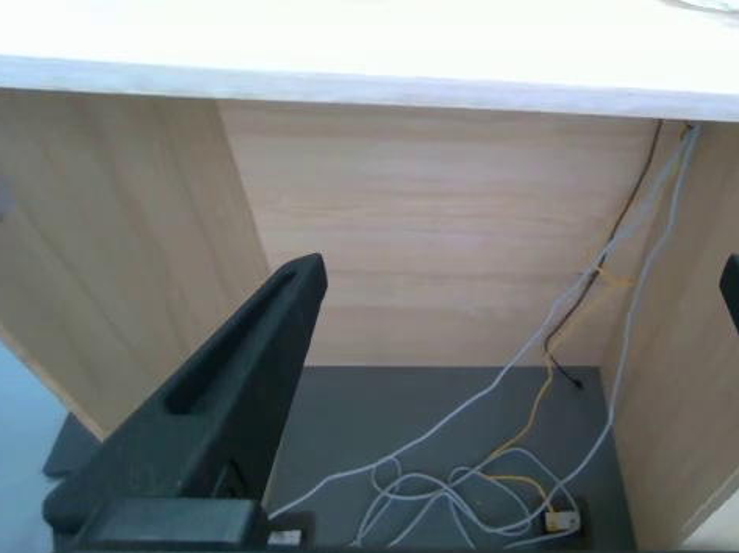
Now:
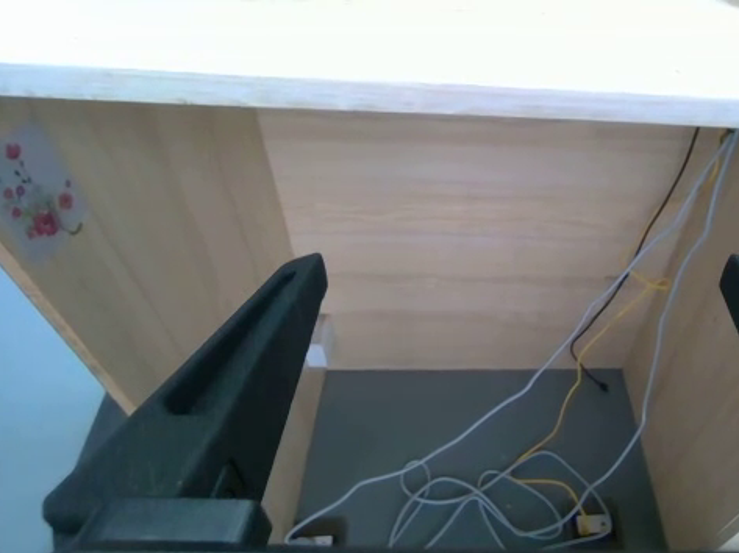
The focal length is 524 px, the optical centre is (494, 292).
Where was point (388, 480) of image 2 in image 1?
[357, 475]
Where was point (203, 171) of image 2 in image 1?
[155, 163]
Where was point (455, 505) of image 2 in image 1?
[424, 501]
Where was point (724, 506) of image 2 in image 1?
[685, 502]
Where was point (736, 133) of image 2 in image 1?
[695, 129]
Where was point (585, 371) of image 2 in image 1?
[559, 368]
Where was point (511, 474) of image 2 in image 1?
[482, 470]
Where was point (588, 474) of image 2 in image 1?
[558, 470]
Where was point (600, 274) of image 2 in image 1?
[570, 271]
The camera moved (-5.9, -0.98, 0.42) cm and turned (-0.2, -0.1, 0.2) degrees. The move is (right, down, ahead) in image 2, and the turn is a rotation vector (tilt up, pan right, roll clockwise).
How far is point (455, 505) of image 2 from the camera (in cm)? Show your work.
Same point in image 1: (424, 501)
Lens distortion: small
Corrected for the turn = (424, 501) rotated by (0.2, 0.1, -0.2) degrees = (426, 499)
Disparity in x = 426 - 455 = -29 px
Pixels from centre = 426 - 494 = -68 px
Depth = (focal length * move right - pixels from centre * move ahead) / disparity = (524 * (-5.9) - (-68) * 0.42) / (-29) = (-3091.6 - (-28.56)) / (-29) = -3063.04 / (-29) = 105.6 cm
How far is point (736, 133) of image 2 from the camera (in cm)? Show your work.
Same point in image 1: (695, 129)
Lens distortion: small
Corrected for the turn = (695, 129) rotated by (0.2, 0.1, -0.2) degrees = (696, 126)
Disparity in x = 696 - 736 = -40 px
Pixels from centre = 696 - 494 = 202 px
Depth = (focal length * move right - pixels from centre * move ahead) / disparity = (524 * (-5.9) - 202 * 0.42) / (-40) = (-3091.6 - 84.84) / (-40) = -3176.44 / (-40) = 79.4 cm
